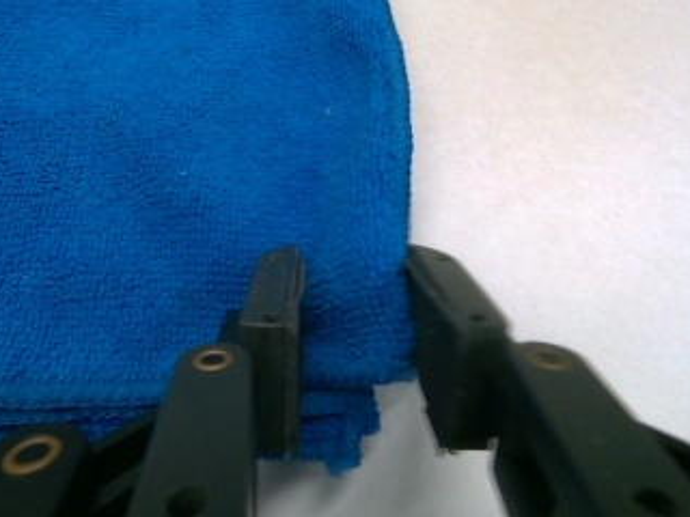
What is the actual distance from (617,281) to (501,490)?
0.086 metres

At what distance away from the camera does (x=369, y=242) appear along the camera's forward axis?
0.096 metres

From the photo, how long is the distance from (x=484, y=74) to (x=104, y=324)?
0.140 m

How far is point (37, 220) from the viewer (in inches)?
3.68

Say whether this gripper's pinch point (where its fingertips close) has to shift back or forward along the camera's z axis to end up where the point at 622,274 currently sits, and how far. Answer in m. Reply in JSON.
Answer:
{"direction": "forward", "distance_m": 0.022}

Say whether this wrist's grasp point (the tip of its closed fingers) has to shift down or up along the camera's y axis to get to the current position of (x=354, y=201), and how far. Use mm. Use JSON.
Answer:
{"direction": "up", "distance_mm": 20}

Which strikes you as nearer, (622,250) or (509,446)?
(509,446)

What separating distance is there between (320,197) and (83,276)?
0.171ft

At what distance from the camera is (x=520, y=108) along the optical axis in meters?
0.156

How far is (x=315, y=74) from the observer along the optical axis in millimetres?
120

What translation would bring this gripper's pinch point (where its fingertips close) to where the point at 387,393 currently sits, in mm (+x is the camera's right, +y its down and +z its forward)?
(10, 24, -4)

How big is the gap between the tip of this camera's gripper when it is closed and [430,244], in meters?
0.031

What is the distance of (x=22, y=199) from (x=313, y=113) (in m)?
0.069

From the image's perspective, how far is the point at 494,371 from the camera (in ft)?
0.238

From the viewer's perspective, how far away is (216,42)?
0.412 feet

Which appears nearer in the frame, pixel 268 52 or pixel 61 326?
pixel 61 326

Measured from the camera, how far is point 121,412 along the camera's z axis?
0.270 feet

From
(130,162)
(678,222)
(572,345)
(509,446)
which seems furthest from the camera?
(678,222)

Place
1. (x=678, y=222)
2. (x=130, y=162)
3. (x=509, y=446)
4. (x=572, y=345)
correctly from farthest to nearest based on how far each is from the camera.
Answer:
(x=678, y=222), (x=572, y=345), (x=130, y=162), (x=509, y=446)

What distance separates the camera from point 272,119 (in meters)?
0.115

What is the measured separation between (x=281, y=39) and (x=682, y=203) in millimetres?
129

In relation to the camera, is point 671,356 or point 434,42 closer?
point 671,356

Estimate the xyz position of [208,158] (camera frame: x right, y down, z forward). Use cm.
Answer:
(-3.2, -2.3, 10.6)

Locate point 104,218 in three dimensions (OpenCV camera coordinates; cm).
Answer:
(-5.1, -0.9, 9.6)

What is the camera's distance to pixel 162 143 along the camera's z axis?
0.345ft

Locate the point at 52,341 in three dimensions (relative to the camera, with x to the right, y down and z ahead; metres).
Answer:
(-0.056, 0.016, 0.084)

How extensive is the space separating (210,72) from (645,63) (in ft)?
0.499
